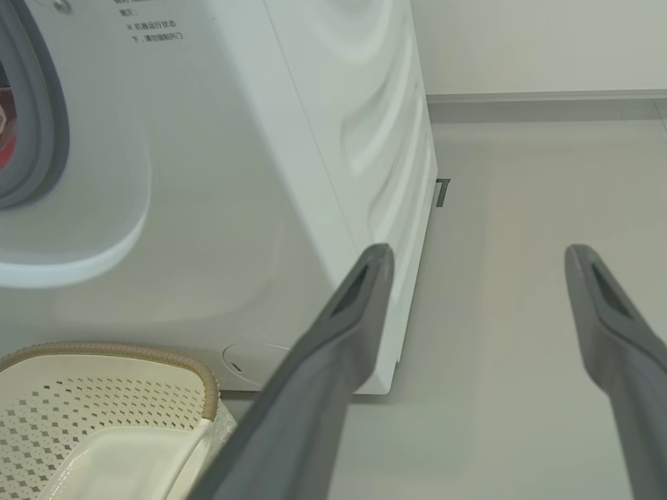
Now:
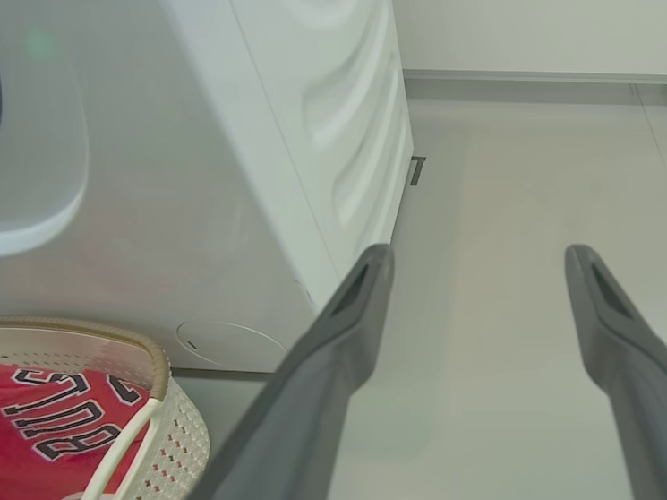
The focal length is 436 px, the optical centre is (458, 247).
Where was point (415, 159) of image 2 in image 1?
[440, 181]
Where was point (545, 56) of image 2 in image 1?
[563, 76]
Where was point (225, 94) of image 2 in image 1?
[276, 130]
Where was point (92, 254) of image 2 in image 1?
[147, 281]
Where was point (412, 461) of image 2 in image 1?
[450, 477]
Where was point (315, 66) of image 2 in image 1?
[350, 99]
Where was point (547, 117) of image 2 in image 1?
[567, 135]
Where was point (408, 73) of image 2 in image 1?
[431, 98]
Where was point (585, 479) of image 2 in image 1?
[624, 494]
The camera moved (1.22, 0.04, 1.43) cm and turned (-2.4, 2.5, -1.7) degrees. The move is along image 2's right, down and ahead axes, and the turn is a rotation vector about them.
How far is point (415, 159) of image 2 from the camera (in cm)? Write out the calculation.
In image 1: (440, 181)
Lens distortion: small
With the camera's turn undone = (440, 181) rotated by (2.4, -2.5, 1.7) degrees = (423, 161)
Disparity in x = 423 - 415 = 8 px, too small to triangulate
Depth by eye ≈ 85.0 cm
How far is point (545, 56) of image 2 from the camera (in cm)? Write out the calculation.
In image 1: (563, 76)
Lens distortion: small
With the camera's turn undone = (563, 76) rotated by (2.4, -2.5, 1.7) degrees = (550, 59)
Disparity in x = 550 - 545 = 5 px, too small to triangulate
Depth by eye ≈ 85.2 cm
